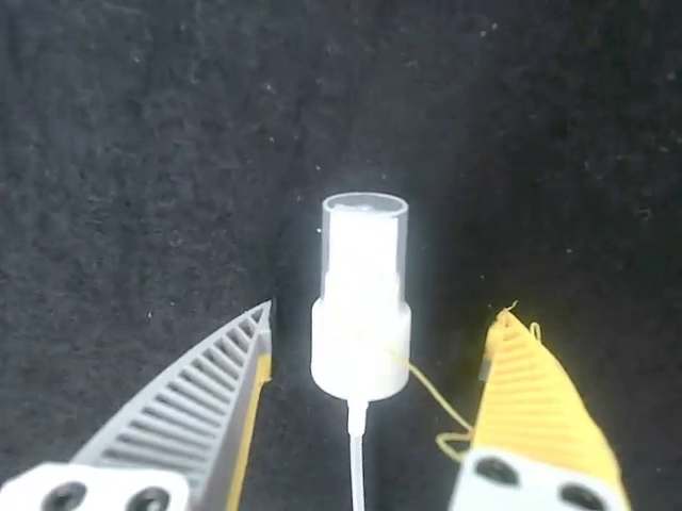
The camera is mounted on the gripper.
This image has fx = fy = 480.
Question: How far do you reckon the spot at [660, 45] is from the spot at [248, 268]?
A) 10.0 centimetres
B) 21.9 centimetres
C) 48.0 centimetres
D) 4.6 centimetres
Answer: A

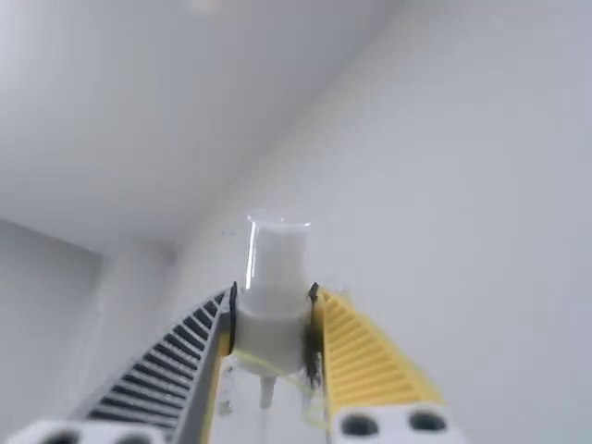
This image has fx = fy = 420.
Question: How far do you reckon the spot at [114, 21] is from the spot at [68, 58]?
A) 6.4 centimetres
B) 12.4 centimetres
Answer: B

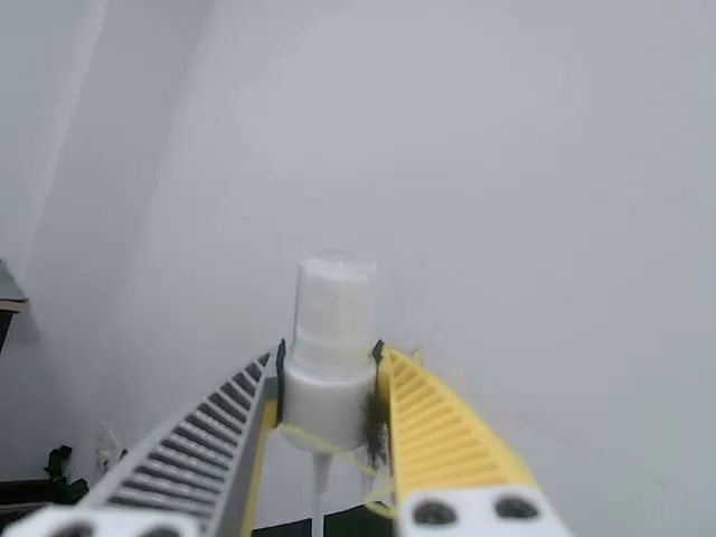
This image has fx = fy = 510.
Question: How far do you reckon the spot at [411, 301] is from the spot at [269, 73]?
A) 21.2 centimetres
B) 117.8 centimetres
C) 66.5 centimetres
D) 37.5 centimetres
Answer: D

